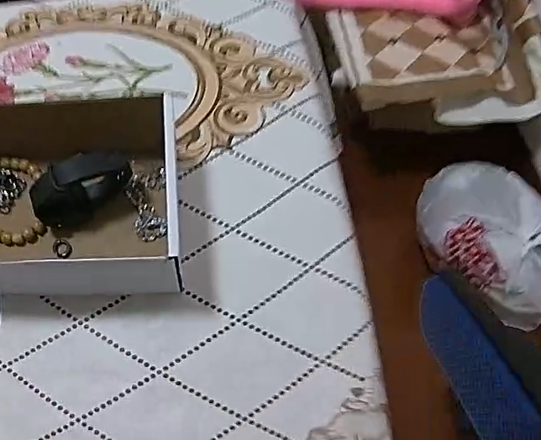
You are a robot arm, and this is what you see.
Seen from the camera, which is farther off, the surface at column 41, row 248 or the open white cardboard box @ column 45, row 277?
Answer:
the surface at column 41, row 248
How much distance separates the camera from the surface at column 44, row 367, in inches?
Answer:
12.4 inches
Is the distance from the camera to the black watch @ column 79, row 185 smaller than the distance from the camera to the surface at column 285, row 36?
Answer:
yes
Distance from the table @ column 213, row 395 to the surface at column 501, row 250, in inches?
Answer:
19.8 inches
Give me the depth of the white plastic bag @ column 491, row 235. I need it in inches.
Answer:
27.1 inches
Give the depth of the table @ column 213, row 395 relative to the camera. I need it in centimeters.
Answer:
32.2 centimeters
